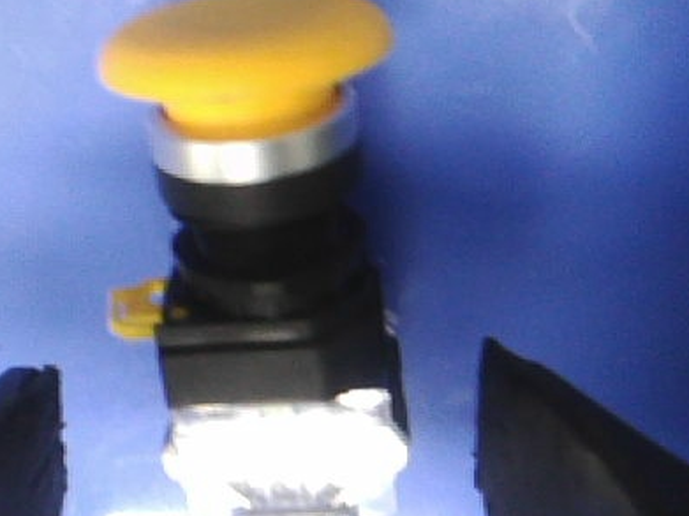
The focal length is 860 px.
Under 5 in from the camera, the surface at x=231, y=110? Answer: yes
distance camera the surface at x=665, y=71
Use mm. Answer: 126 mm
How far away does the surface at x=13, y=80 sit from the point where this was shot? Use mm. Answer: 137 mm
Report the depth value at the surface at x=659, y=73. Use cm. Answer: 12.6 cm
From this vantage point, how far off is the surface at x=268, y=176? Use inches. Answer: 4.3 in
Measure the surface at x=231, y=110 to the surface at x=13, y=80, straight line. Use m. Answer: 0.053 m
